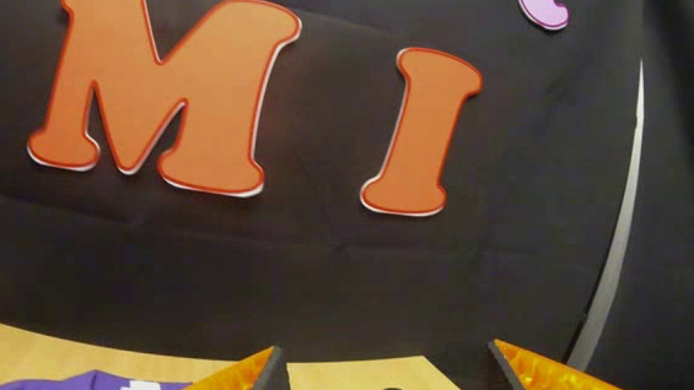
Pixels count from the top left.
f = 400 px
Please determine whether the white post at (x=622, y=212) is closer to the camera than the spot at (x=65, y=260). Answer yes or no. no
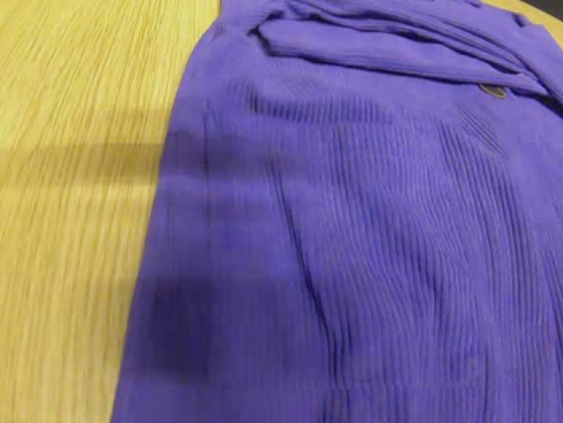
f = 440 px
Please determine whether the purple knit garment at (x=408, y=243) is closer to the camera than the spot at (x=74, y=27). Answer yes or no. yes
